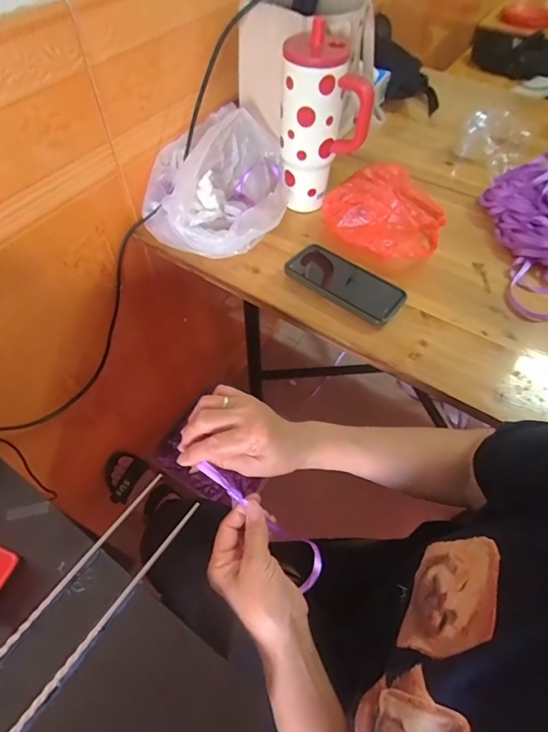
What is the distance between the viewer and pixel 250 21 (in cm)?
59.5

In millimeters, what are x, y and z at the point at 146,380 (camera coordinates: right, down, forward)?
(-298, 34, 956)

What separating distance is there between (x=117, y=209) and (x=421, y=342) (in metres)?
0.479

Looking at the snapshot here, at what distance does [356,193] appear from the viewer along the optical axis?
23.77 inches

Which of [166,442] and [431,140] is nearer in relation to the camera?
[431,140]

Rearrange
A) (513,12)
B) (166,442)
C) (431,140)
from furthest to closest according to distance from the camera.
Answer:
(513,12) → (166,442) → (431,140)

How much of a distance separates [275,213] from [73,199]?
10.81 inches

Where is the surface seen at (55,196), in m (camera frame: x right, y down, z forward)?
(-0.279, -0.216, 0.521)

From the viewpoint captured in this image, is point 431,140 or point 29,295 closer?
point 29,295

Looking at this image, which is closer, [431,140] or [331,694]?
[331,694]

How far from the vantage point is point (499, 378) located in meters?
0.495

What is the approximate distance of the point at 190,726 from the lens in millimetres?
395

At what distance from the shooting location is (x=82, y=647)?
1.050ft

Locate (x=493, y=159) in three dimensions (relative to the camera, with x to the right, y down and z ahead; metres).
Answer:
(0.385, -0.362, 0.717)

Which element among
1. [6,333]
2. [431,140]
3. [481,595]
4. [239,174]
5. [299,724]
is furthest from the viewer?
[431,140]

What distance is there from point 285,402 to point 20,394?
34.93 inches

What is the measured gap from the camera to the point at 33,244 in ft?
1.730

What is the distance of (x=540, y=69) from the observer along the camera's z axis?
5.143 feet

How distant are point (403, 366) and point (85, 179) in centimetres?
48.4

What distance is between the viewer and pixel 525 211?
0.621 meters

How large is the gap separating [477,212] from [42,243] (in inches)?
25.94

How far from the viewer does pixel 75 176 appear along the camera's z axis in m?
0.535

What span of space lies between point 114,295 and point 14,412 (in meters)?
0.234
